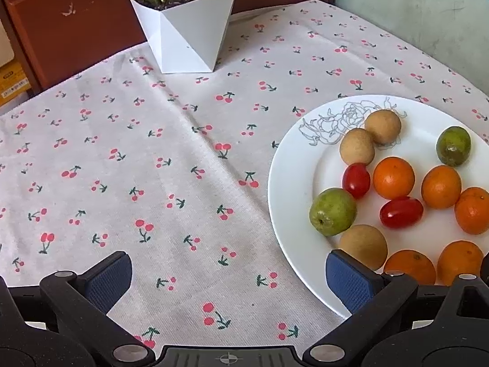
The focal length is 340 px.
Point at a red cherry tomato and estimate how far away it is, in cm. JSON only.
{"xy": [400, 213], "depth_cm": 19.4}
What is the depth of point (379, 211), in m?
0.21
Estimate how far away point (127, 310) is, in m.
0.19
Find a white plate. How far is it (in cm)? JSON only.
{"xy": [307, 165], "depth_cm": 23.4}
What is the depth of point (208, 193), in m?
0.24
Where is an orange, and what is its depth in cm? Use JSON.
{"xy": [475, 209], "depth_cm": 17.9}
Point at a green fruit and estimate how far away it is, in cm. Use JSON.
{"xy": [332, 213], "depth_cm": 18.6}
